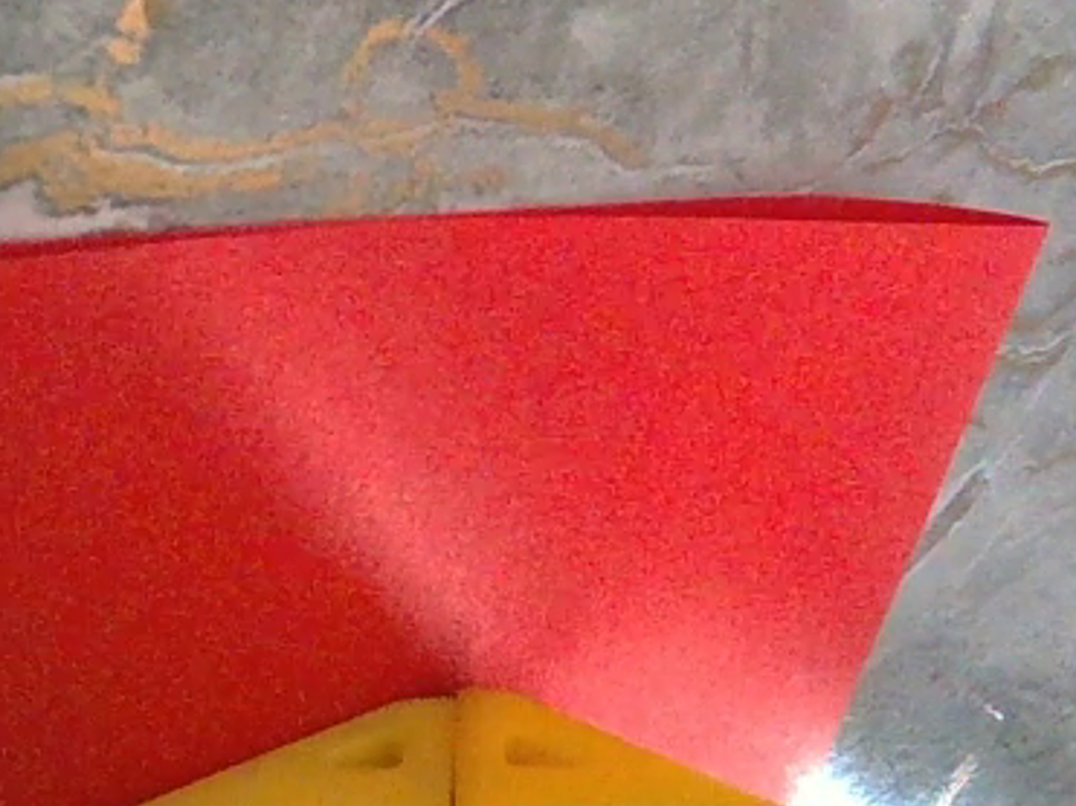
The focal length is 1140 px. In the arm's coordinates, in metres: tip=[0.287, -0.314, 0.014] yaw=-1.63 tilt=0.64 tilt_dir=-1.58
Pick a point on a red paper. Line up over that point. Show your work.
Red paper: at (250, 488)
Where the gripper would land: (438, 753)
Error right in the picture ≈ -0.016 m
Error up in the picture ≈ 0.033 m
Picture right, in the arm's axes = (cos(yaw), sin(yaw)) = (cos(-1.63), sin(-1.63)) = (-0.059, -0.998)
Picture up, in the arm's axes = (-sin(yaw), cos(yaw)) = (0.998, -0.059)
Move = error right × picture right + error up × picture up = -0.016 × (-0.059, -0.998) + 0.033 × (0.998, -0.059) = (0.034, 0.014) m
New position = tip + move = (0.287, -0.314) + (0.034, 0.014) = (0.321, -0.300) m
Distance to move = √(0.034² + 0.014²) = 0.037 m
Already lined up (within 0.02 m)? 0.037 ≥ 0.02, so no
